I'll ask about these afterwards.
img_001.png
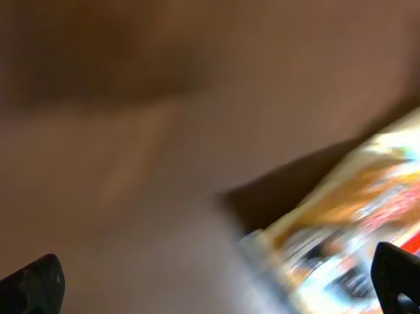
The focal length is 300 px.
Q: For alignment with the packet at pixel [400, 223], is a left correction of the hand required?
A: no
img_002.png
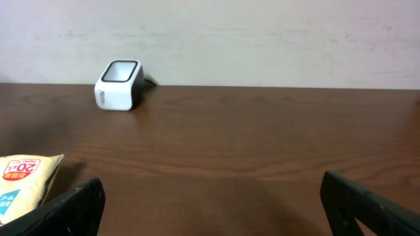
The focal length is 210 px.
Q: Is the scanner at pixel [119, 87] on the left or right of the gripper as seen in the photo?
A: left
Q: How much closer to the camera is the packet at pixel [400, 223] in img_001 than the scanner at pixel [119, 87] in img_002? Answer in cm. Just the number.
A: 28.6
